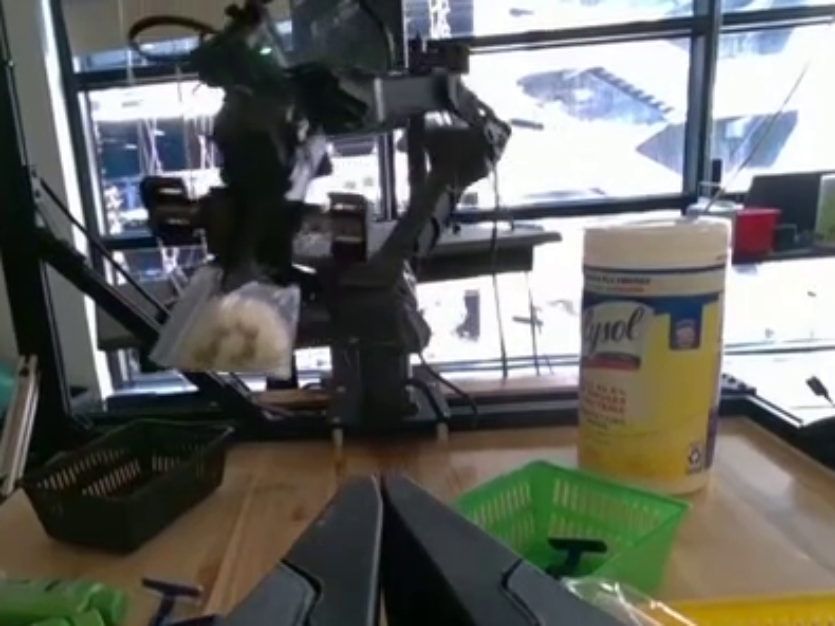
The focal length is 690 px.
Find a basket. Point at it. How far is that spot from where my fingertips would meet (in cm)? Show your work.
Where the fingertips would meet: at (388, 498), depth ≈ 10.9 cm
Basket: at (142, 455), depth ≈ 67.2 cm
Forward = object depth - fingertip depth = 67.2 - 10.9 = 56.3 cm
Right of the fingertips ≈ -18.6 cm
Down from the fingertips ≈ 5.4 cm
Total distance = sqrt(forward^2 + right^2 + down^2) = sqrt(56.3^2 + (-18.6)^2 + 5.4^2) = 59.5 cm
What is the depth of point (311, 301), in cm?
67.8
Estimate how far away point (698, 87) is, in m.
3.27
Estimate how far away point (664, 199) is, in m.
3.39
